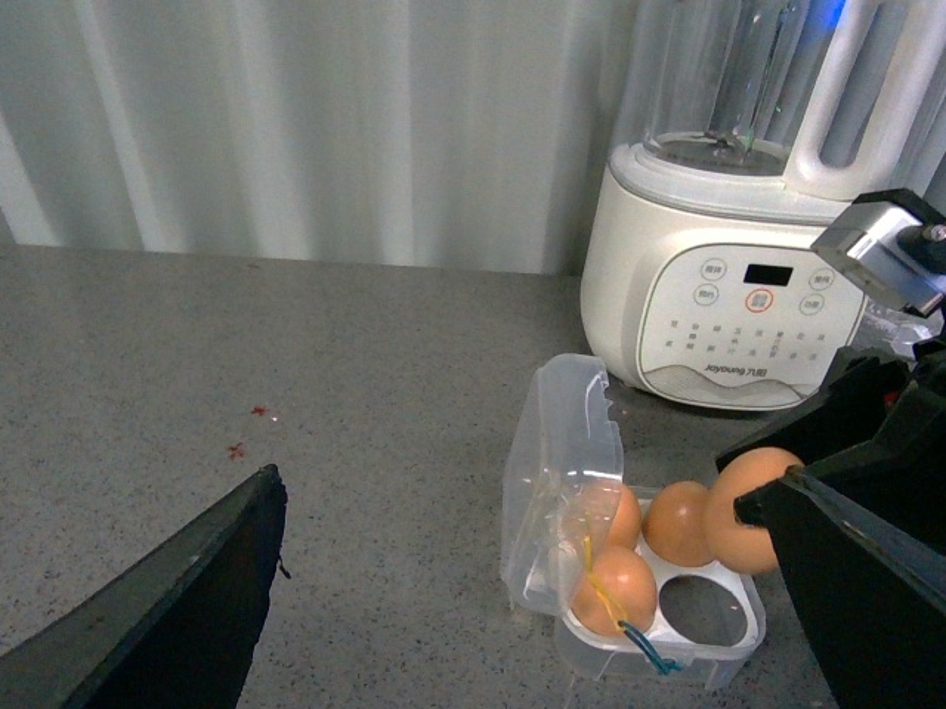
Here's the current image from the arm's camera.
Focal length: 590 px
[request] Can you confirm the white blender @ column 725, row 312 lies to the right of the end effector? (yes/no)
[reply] Yes.
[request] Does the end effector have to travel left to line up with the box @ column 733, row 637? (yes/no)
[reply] No.
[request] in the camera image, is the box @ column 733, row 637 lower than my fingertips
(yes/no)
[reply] Yes.
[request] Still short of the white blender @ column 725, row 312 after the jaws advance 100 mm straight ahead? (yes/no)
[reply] Yes.
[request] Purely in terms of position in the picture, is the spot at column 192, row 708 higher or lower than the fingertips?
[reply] Lower.
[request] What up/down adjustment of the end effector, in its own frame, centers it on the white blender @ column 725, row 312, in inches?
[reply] Down by 4.3 in.
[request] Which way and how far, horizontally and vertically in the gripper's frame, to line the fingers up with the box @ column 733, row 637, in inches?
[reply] Right by 4.7 in; down by 7.4 in.
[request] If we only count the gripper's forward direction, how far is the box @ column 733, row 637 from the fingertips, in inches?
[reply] ~4.0 in.
